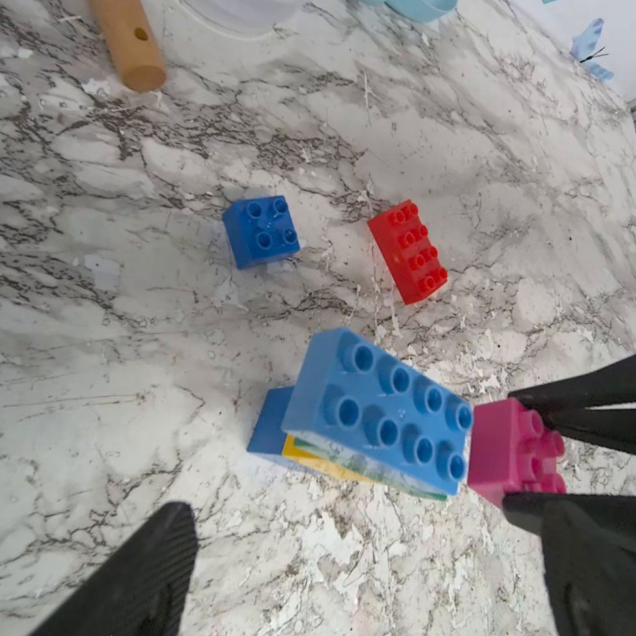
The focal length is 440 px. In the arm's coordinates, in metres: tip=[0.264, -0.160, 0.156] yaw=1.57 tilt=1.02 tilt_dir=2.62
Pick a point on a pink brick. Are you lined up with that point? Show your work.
Pink brick: pixel (516, 452)
Going straight down, the gripper lands at: (168, 484)
Offset right in the image ≈ 0.064 m
Offset up in the image ≈ 0.013 m
Image right, in the arm's axes = (cos(yaw), sin(yaw)) = (cos(1.57), sin(1.57)) = (0.001, 1.000)
Image up, in the arm's axes = (-sin(yaw), cos(yaw)) = (-1.000, 0.001)
Move = offset right * image right + offset up * image up = 0.064 * (0.001, 1.000) + 0.013 * (-1.000, 0.001) = (-0.013, 0.064) m
New position = tip + move = (0.264, -0.160) + (-0.013, 0.064) = (0.251, -0.096) m
Distance to move = sqrt((-0.013)^2 + 0.064^2) = 0.065 m
Lined up (within 0.02 m)? 0.065 >= 0.02, so no
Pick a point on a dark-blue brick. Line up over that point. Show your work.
Dark-blue brick: pixel (262, 230)
Going straight down, the gripper lands at: (168, 484)
Offset right in the image ≈ 0.024 m
Offset up in the image ≈ 0.118 m
Image right, in the arm's axes = (cos(yaw), sin(yaw)) = (cos(1.57), sin(1.57)) = (0.001, 1.000)
Image up, in the arm's axes = (-sin(yaw), cos(yaw)) = (-1.000, 0.001)
Move = offset right * image right + offset up * image up = 0.024 * (0.001, 1.000) + 0.118 * (-1.000, 0.001) = (-0.118, 0.024) m
New position = tip + move = (0.264, -0.160) + (-0.118, 0.024) = (0.146, -0.136) m
Distance to move = sqrt((-0.118)^2 + 0.024^2) = 0.120 m
Lined up before the move (within 0.02 m)? 0.120 >= 0.02, so no
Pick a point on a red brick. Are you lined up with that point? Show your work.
Red brick: pixel (407, 252)
Going straight down, the gripper lands at: (168, 484)
Offset right in the image ≈ 0.133 m
Offset up in the image ≈ 0.135 m
Image right, in the arm's axes = (cos(yaw), sin(yaw)) = (cos(1.57), sin(1.57)) = (0.001, 1.000)
Image up, in the arm's axes = (-sin(yaw), cos(yaw)) = (-1.000, 0.001)
Move = offset right * image right + offset up * image up = 0.133 * (0.001, 1.000) + 0.135 * (-1.000, 0.001) = (-0.135, 0.133) m
New position = tip + move = (0.264, -0.160) + (-0.135, 0.133) = (0.129, -0.027) m
Distance to move = sqrt((-0.135)^2 + 0.133^2) = 0.190 m
Lined up (within 0.02 m)? 0.190 >= 0.02, so no
